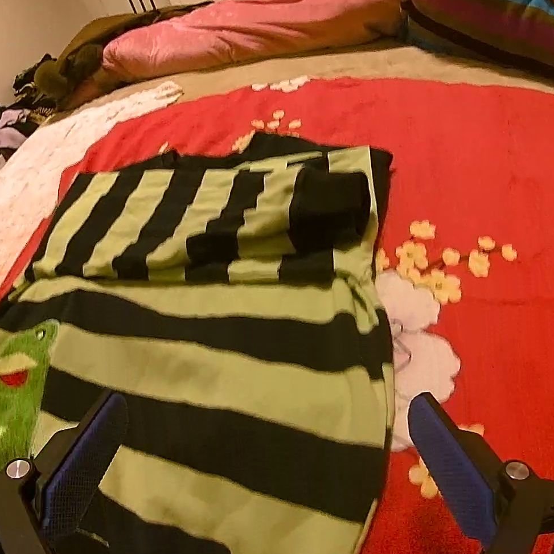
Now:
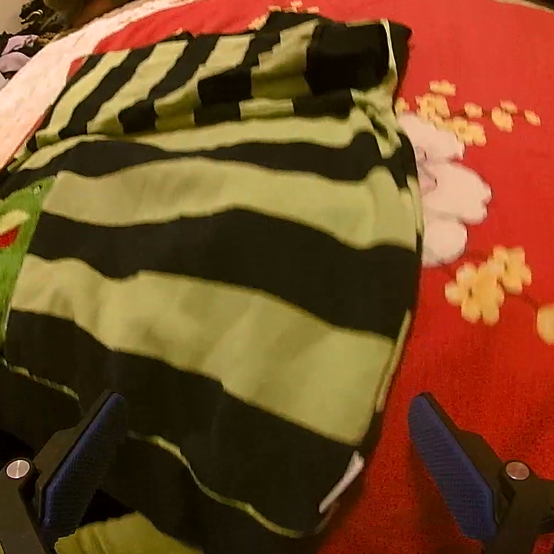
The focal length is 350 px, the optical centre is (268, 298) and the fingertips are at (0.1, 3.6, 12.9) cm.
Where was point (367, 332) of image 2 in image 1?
[341, 518]
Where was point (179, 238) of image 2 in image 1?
[183, 428]
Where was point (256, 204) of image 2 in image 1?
[249, 408]
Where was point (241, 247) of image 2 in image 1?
[238, 449]
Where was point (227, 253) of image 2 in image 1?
[227, 449]
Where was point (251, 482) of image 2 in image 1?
out of view
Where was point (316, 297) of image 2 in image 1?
[302, 492]
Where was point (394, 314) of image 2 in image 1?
[364, 502]
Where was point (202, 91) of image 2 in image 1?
[191, 251]
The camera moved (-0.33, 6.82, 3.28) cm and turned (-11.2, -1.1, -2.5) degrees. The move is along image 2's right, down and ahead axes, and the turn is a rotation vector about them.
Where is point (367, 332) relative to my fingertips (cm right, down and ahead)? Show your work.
Match in image 1: (341, 518)
Lens distortion: too large to triangulate
Estimated depth: about 13.6 cm
Right of the camera: about 4.0 cm
Down from the camera: about 1.4 cm
Offset = (right, down, depth) - fingertips = (4.0, 1.4, 13.6) - (0.1, 3.6, 12.9) = (3.9, -2.2, 0.7) cm
Between the fingers? no
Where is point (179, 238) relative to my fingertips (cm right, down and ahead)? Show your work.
Match in image 1: (183, 428)
Lens distortion: too large to triangulate
Estimated depth: about 17.7 cm
Right of the camera = (x - centre x) * depth / focal length = (179 - 268) * 17.7 / 350 = -4.5 cm
Down from the camera = (y - centre y) * depth / focal length = (238 - 298) * 17.7 / 350 = -3.0 cm
Offset = (right, down, depth) - fingertips = (-4.5, -3.0, 17.7) - (0.1, 3.6, 12.9) = (-4.6, -6.6, 4.8) cm
Between the fingers? no
